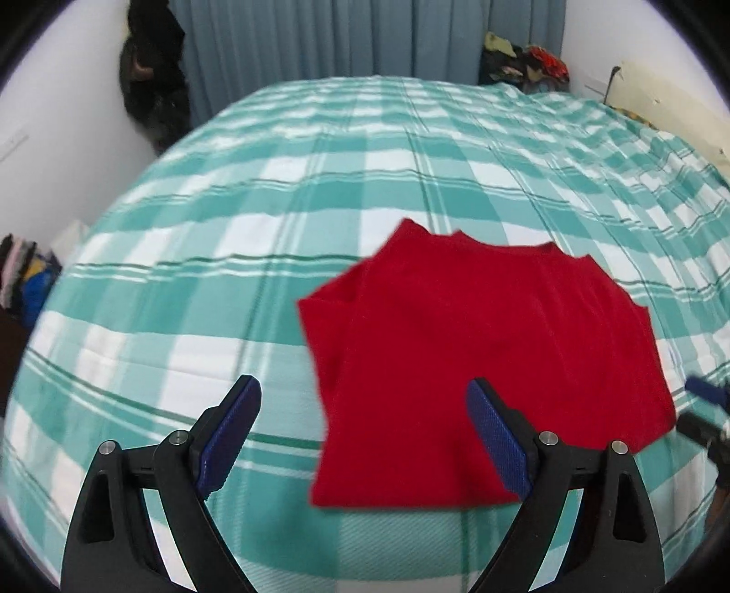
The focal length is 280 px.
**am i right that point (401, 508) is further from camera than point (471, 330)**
no

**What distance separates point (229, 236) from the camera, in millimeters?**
311 mm

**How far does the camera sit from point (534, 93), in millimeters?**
1018 mm

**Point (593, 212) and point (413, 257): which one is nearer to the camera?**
point (413, 257)

